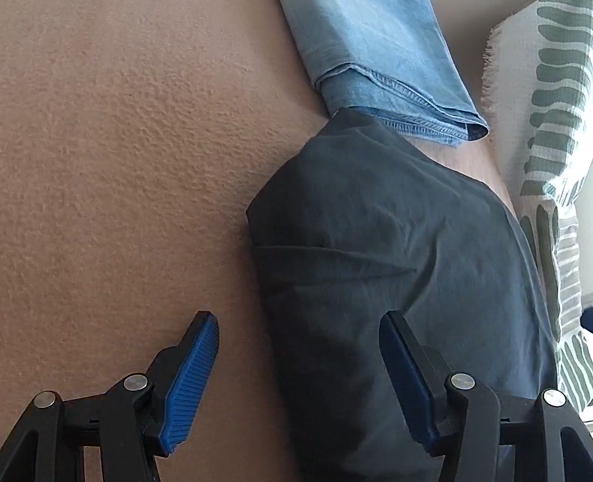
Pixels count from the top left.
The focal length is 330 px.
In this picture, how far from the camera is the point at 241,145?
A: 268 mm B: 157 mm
B
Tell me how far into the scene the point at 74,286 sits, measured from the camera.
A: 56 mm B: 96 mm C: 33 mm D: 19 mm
B
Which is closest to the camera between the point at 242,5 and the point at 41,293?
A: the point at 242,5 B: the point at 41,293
B
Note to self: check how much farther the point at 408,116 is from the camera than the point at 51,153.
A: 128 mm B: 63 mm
A
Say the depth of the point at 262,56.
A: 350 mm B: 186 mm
B
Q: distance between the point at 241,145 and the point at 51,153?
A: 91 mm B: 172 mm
A
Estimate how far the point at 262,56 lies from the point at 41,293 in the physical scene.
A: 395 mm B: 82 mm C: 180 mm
C
